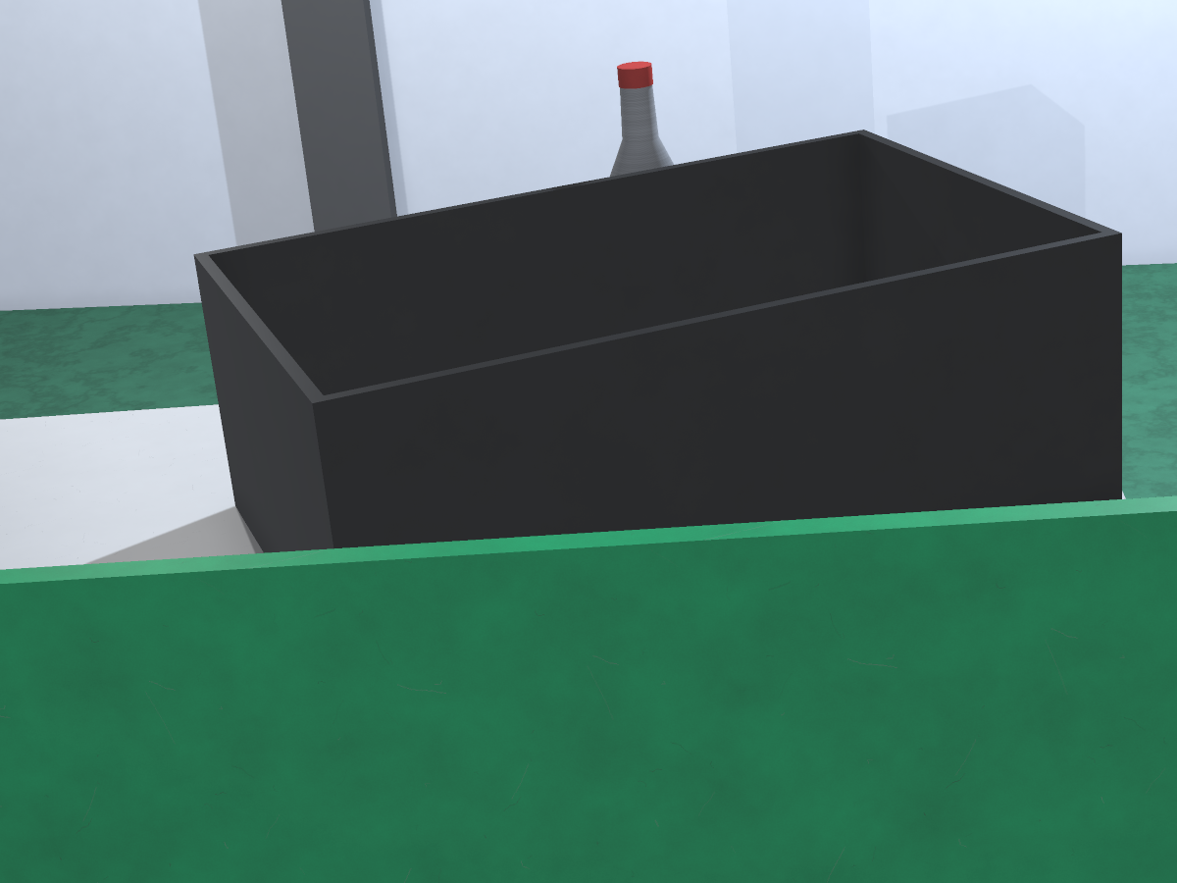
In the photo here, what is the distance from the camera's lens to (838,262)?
1.921 metres

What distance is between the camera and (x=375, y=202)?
4.211 metres

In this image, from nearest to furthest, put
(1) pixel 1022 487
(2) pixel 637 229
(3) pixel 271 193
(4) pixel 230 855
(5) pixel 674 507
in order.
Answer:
1. (4) pixel 230 855
2. (5) pixel 674 507
3. (1) pixel 1022 487
4. (2) pixel 637 229
5. (3) pixel 271 193

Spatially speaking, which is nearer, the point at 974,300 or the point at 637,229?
the point at 974,300

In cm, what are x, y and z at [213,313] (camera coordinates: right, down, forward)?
(-29.4, -10.0, 168.8)

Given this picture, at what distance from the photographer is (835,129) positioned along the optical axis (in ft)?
12.582

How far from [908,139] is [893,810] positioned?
9.739 ft

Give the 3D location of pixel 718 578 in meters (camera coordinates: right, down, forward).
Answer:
(0.072, 0.076, 1.194)

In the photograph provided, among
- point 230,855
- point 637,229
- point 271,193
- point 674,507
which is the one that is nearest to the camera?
point 230,855

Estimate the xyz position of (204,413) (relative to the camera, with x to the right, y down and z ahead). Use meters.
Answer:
(-0.361, -0.026, 2.021)

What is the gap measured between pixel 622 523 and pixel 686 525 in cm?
4.8

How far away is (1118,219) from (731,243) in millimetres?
2374

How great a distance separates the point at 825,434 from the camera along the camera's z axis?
59.49 inches

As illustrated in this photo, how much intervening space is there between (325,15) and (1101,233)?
2.754 meters

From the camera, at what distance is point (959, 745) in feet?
4.020

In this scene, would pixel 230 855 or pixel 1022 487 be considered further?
pixel 1022 487

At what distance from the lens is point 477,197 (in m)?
4.252

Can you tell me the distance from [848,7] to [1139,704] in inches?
106.46

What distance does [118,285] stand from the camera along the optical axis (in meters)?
4.445

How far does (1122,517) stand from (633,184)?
2.464ft

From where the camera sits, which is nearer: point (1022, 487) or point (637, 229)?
point (1022, 487)

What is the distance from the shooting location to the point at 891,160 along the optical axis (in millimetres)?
1840

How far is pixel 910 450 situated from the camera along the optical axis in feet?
5.055
